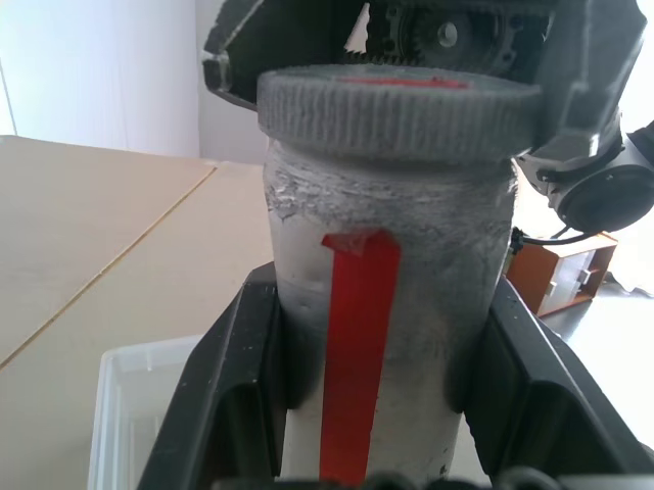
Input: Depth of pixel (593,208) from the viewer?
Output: 267 mm or so.
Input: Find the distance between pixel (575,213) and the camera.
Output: Depth: 272 mm.
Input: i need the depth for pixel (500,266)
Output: 67 mm, roughly.
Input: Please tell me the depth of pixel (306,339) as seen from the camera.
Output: About 70 mm from the camera.
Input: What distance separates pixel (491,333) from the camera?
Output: Pixel (491,333) sits about 69 mm away.
